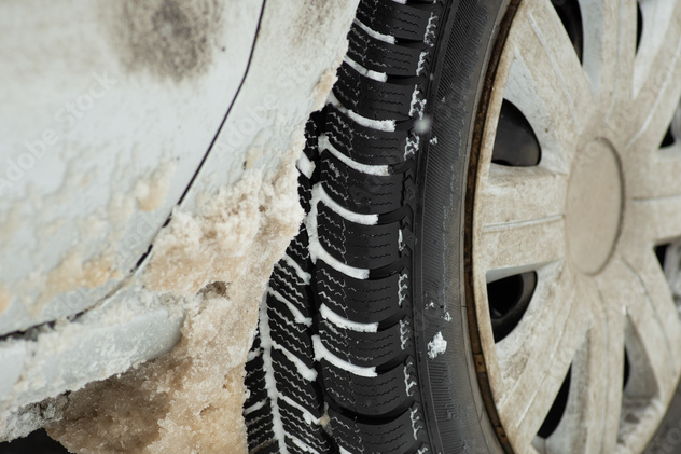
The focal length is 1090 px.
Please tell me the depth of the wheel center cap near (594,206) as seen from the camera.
Approximately 75.9cm.
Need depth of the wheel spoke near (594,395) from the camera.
I'd estimate 77.6cm.
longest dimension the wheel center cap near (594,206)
around 9.4cm
